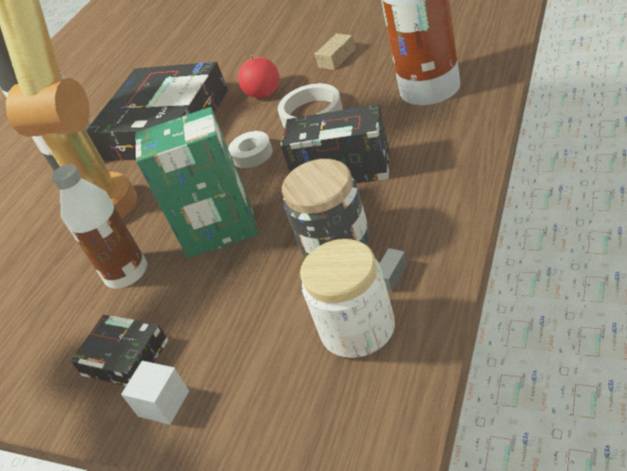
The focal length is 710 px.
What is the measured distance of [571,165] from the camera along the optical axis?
2.21m

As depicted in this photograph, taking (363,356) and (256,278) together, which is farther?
(256,278)

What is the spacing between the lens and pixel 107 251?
2.798 ft

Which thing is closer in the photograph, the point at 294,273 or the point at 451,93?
the point at 294,273

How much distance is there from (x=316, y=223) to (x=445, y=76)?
1.127ft

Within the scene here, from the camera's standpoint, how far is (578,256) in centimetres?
194.9

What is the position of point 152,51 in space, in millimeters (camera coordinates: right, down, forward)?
(-311, -354, 1367)

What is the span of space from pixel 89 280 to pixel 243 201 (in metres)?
0.24

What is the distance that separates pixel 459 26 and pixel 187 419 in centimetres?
76.5

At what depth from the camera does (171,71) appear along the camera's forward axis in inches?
45.79

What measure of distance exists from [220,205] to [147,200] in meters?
0.20

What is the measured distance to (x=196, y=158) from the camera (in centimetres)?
80.8

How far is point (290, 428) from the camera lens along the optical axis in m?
0.68

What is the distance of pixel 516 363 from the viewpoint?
1.76 metres

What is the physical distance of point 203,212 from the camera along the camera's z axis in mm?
860

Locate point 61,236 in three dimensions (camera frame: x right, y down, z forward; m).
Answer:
(-0.359, 0.002, 1.005)

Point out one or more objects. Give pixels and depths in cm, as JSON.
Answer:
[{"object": "block", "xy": [156, 392], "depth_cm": 70.3}, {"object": "box", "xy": [341, 141], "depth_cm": 87.9}, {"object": "bottle", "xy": [98, 229], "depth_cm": 83.0}]
